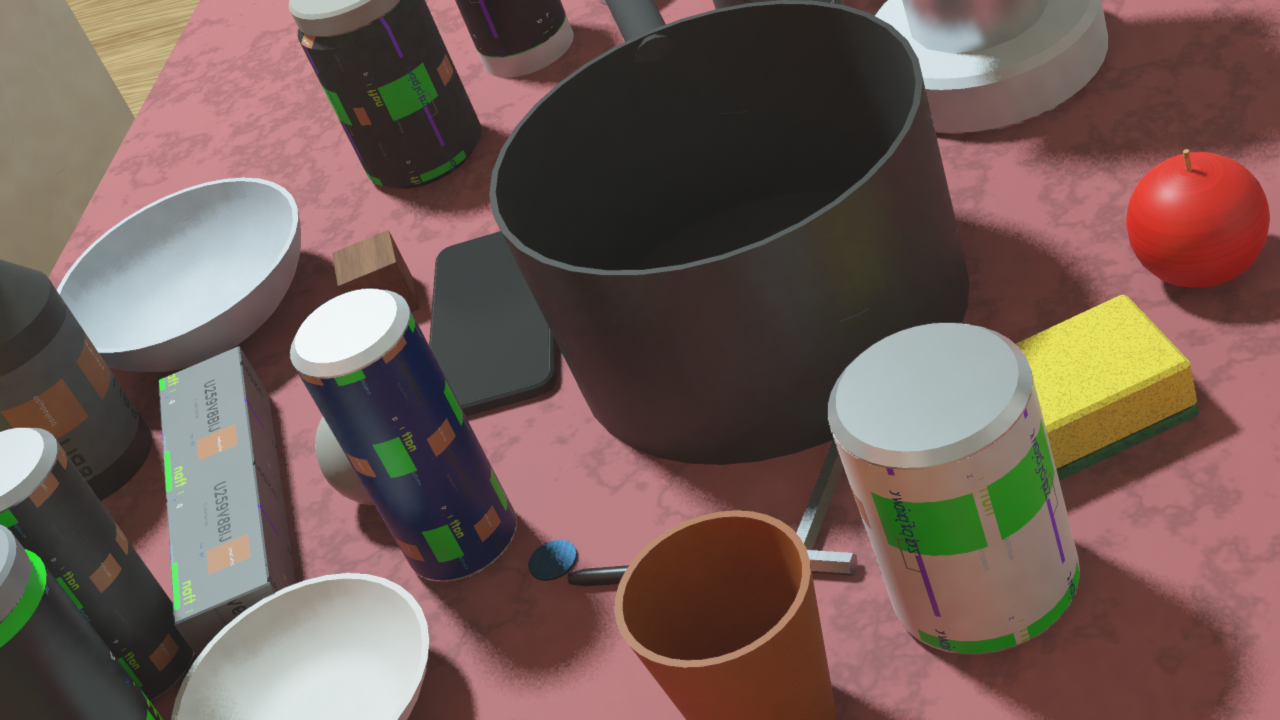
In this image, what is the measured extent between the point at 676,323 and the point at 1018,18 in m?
0.29

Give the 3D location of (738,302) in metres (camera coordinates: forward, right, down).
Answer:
(0.764, 0.040, -0.024)

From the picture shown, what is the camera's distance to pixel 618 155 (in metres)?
0.93

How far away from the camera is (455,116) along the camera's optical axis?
1075 millimetres

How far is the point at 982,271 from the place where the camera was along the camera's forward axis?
873 mm

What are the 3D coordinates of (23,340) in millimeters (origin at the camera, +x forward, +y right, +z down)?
(901, -298, -9)

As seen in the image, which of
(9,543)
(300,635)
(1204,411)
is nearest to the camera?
(9,543)

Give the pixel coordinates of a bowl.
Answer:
(186,275)

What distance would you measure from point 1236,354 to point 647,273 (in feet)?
0.82

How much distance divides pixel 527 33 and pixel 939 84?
0.980 ft

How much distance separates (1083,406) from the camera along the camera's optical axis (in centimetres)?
74.3

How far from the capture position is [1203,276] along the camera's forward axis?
31.26 inches

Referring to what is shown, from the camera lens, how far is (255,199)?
106.9cm

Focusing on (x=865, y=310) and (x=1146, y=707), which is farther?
(x=865, y=310)

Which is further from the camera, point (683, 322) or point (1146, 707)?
point (683, 322)

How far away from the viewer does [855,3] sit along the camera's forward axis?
108.9 cm

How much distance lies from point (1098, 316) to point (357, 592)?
13.28 inches

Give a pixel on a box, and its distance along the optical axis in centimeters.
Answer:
[221, 495], 87.0 centimeters

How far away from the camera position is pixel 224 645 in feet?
2.64
